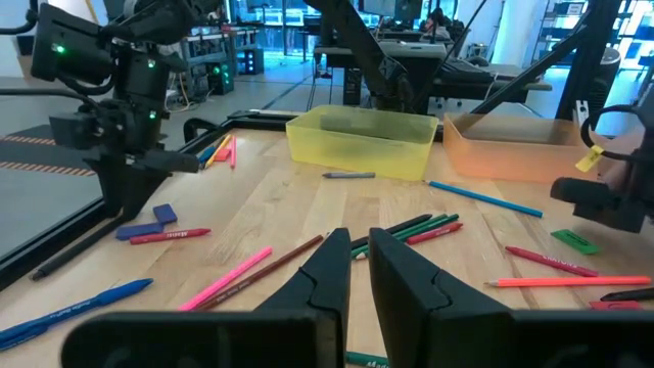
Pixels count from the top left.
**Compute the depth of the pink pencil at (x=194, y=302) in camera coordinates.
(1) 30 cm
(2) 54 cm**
(1) 30 cm

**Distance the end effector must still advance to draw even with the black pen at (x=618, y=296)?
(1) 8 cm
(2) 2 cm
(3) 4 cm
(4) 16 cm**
(4) 16 cm

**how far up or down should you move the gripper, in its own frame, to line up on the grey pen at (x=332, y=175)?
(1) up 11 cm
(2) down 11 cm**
(2) down 11 cm

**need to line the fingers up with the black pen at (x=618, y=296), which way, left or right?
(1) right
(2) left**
(1) right

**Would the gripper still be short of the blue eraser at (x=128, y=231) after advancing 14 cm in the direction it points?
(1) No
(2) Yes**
(2) Yes

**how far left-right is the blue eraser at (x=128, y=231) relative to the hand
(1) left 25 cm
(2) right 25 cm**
(1) left 25 cm

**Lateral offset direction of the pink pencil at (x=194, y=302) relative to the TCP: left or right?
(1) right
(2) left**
(2) left

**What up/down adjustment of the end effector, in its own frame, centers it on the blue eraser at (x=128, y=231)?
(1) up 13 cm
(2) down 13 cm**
(2) down 13 cm

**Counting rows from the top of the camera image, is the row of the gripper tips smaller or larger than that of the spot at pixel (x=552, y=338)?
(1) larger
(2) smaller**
(2) smaller

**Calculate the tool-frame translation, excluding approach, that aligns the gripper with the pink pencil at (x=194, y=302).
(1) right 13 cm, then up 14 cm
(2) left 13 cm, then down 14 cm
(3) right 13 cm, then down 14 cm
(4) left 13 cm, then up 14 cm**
(2) left 13 cm, then down 14 cm

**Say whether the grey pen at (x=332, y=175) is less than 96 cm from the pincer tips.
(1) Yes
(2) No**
(1) Yes

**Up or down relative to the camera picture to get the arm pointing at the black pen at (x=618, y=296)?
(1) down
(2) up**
(1) down

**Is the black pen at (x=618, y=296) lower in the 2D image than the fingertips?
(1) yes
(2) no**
(1) yes

